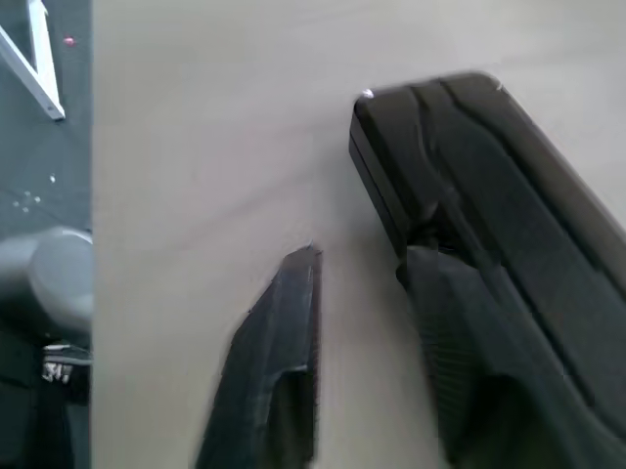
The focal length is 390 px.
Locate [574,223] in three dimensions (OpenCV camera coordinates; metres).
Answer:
(0.092, -0.004, 0.132)

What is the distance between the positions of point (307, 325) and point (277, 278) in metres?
0.015

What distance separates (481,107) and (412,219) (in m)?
0.066

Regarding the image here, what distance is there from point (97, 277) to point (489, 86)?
0.199 metres

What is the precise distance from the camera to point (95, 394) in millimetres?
145

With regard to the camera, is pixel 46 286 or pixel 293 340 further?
pixel 46 286

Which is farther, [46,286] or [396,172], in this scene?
[46,286]

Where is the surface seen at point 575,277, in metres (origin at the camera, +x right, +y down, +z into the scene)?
(0.084, 0.014, 0.120)

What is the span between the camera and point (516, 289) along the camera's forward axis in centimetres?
11.5

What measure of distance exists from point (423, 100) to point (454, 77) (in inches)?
1.09

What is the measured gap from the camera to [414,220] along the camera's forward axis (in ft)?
0.449

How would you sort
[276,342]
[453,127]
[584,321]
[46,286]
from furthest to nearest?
[46,286] → [453,127] → [584,321] → [276,342]

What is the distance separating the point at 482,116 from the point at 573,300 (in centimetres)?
8.2

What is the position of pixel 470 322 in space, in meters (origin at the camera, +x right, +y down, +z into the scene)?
(0.027, 0.015, 0.063)

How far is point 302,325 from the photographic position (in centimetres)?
6.5

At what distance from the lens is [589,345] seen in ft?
0.356

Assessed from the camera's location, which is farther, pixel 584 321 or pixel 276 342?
pixel 584 321

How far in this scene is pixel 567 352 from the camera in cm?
10.6

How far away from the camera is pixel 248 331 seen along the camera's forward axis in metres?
0.065

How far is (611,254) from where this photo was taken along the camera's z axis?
13.0 cm

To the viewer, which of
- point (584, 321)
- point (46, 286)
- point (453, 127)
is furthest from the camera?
point (46, 286)

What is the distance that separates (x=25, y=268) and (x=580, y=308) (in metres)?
0.384

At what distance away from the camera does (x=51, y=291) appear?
33.1 centimetres
